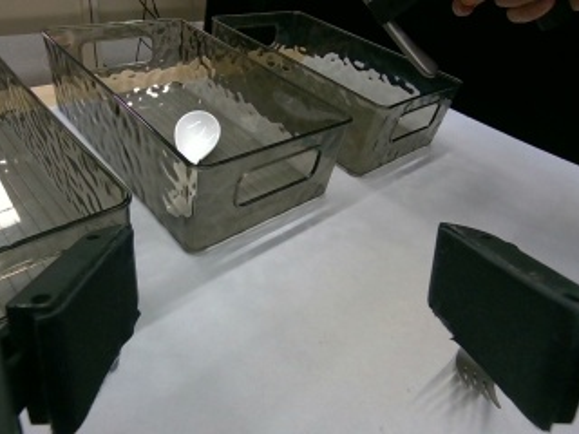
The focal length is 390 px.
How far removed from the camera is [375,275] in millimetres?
300

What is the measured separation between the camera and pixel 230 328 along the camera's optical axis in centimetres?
23.9

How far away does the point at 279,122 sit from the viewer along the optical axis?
377 millimetres

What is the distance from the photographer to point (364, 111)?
0.36 meters

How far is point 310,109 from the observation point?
0.35 meters

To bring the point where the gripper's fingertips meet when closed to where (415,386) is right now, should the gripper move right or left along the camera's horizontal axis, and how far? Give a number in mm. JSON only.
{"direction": "right", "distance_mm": 74}

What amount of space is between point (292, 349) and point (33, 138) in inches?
9.94

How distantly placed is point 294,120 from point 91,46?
0.22 meters

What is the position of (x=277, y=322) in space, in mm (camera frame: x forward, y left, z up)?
(249, 8, -67)

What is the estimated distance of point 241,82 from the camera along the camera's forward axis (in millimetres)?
397

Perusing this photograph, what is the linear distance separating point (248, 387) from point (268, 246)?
0.366ft

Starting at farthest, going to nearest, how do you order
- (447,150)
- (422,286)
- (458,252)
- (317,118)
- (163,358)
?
(447,150)
(317,118)
(422,286)
(163,358)
(458,252)

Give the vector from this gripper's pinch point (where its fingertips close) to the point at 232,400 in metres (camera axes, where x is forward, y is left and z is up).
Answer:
(0.092, 0.029, -0.090)

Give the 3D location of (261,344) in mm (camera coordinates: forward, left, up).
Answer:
(235, 17, -77)

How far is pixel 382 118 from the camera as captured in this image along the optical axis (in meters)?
0.36

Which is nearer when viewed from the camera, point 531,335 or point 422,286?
point 531,335

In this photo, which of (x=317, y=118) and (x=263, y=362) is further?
(x=317, y=118)

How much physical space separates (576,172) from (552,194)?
0.291 ft

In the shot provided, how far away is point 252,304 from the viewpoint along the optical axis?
0.838 ft

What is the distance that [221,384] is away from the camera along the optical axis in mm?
211

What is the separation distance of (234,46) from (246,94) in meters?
0.09

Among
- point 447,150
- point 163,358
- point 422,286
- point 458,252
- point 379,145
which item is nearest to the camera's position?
point 458,252

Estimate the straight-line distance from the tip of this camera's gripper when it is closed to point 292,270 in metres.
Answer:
0.17

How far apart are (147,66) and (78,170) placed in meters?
0.25

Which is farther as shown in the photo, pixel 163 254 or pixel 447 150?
pixel 447 150

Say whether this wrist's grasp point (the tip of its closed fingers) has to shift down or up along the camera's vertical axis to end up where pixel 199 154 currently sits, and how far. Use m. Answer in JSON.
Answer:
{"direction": "up", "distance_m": 0.063}

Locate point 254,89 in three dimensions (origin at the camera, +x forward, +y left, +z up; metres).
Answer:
(0.388, 0.036, 0.127)
